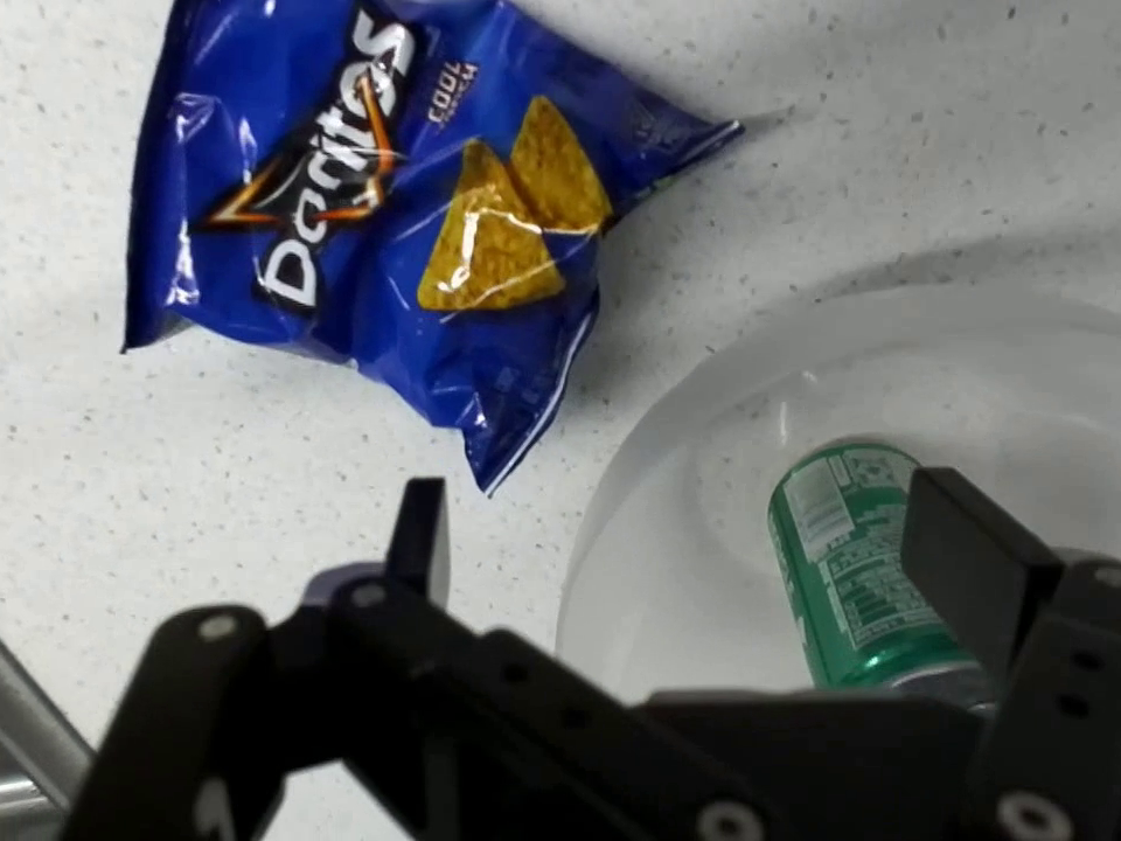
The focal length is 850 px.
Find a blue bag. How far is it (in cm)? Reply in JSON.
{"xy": [340, 241], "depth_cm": 23.2}
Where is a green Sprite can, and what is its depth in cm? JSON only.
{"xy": [875, 634], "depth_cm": 22.1}
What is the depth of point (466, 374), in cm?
24.6
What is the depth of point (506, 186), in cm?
22.0
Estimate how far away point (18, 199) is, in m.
0.274
